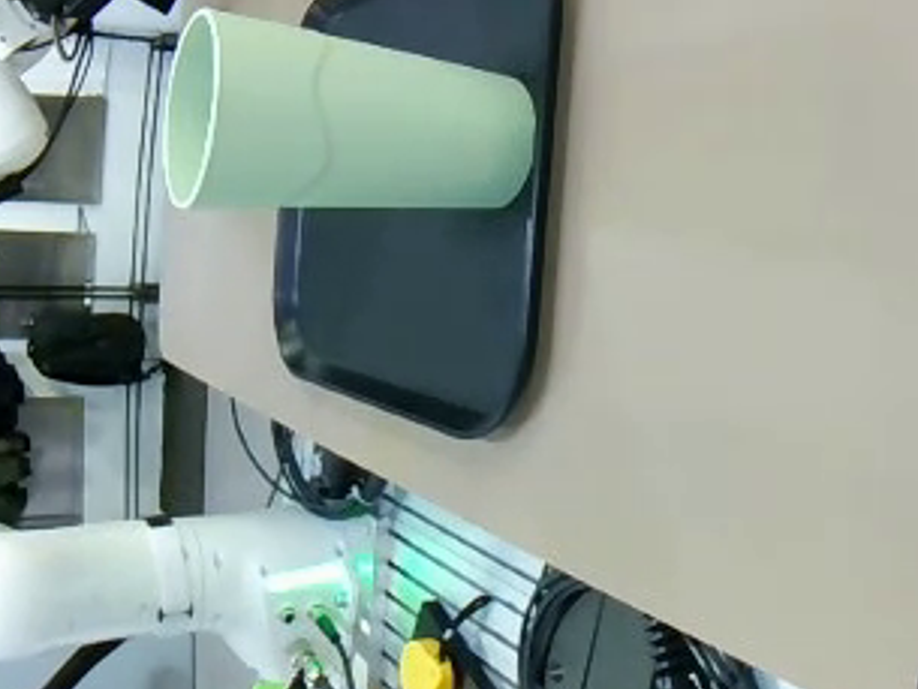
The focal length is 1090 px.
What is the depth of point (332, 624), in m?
0.991
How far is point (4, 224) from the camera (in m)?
3.750
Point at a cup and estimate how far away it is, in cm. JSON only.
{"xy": [287, 115], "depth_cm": 42.1}
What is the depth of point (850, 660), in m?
0.357
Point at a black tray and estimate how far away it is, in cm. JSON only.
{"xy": [407, 311], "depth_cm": 61.4}
